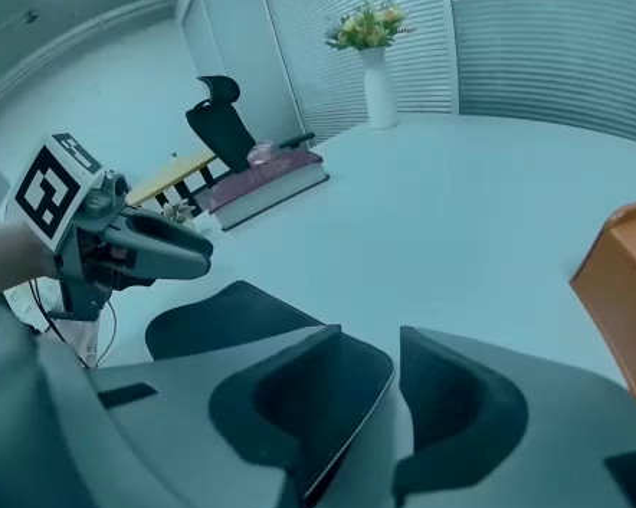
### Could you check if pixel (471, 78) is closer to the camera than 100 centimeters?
Yes

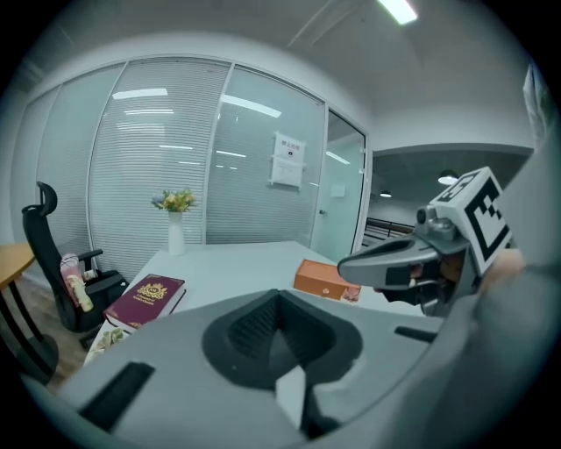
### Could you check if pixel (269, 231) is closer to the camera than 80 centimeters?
No

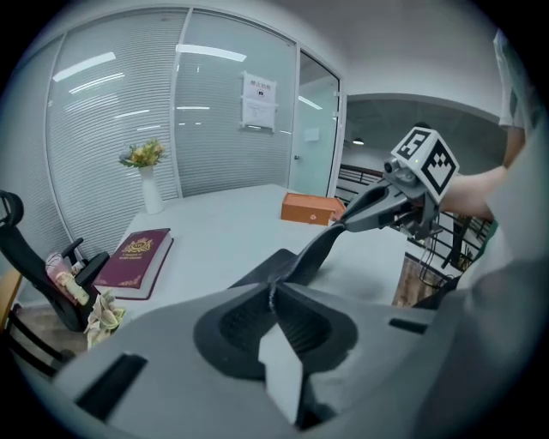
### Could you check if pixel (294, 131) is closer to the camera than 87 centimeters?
No

